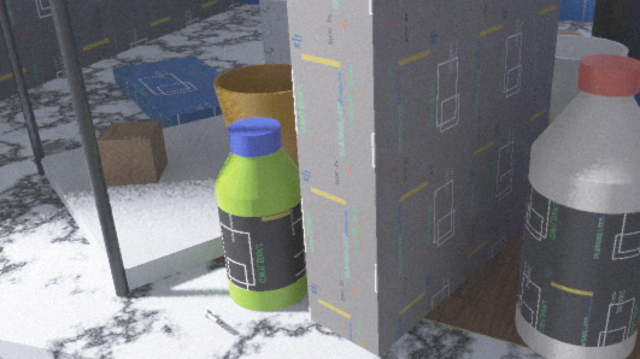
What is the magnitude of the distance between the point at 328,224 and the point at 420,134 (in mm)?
70

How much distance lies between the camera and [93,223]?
1.585 ft

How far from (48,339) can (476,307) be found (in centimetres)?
25.6

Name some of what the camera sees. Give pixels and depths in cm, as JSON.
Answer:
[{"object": "box", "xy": [171, 89], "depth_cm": 75.4}, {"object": "bottle", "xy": [262, 218], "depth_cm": 37.2}, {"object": "block", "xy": [133, 153], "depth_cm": 52.5}]

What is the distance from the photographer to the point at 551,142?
0.307 metres

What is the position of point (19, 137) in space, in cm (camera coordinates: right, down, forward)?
(-30.7, -4.4, 69.3)

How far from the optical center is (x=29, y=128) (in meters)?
0.582

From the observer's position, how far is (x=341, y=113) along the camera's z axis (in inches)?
12.05

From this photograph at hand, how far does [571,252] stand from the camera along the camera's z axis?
1.008ft

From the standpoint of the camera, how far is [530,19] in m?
0.381

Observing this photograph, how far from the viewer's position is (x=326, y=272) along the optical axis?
36.1 centimetres

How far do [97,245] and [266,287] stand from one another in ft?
0.470

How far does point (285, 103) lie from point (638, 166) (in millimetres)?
276

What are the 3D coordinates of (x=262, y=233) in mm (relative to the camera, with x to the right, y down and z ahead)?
(-33, 31, 376)

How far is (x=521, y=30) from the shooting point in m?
0.375
